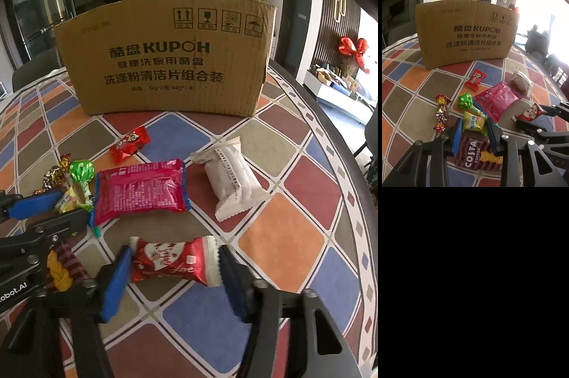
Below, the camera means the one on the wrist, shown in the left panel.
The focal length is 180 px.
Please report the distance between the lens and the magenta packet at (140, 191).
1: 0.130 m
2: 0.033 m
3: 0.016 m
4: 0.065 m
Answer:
1: 0.130 m
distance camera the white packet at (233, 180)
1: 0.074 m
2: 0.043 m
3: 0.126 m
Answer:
3: 0.126 m
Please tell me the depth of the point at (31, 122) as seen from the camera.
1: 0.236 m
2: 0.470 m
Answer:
1: 0.236 m
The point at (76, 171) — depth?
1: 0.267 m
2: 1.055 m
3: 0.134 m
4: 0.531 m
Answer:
3: 0.134 m
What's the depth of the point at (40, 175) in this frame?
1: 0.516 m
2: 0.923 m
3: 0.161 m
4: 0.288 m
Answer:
3: 0.161 m
